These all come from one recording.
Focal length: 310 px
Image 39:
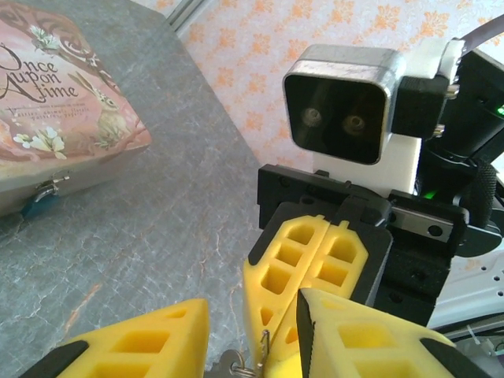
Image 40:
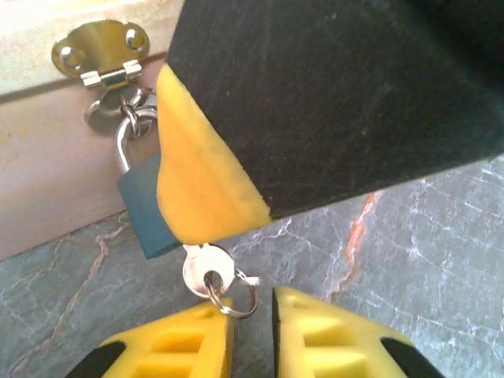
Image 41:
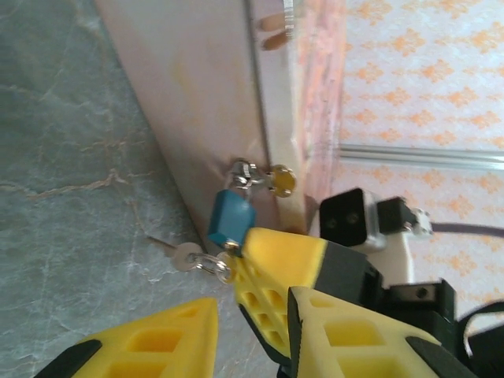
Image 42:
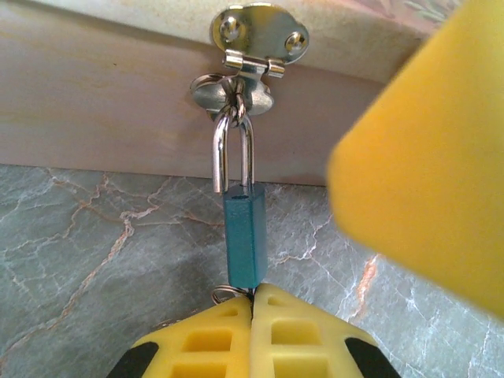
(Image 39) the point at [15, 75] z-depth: 0.260 metres
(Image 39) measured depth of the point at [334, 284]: 0.122 metres
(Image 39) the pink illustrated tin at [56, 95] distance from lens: 0.283 metres
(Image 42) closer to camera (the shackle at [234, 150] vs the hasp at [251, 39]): The hasp
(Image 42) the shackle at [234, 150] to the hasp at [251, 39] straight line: 0.045 metres
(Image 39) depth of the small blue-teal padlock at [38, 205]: 0.274 metres
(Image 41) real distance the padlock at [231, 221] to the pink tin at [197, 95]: 0.061 metres
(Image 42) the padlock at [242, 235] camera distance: 0.080 metres
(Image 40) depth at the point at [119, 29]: 0.075 metres
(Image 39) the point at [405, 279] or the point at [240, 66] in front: The point at [405, 279]
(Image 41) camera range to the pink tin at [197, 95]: 0.146 metres
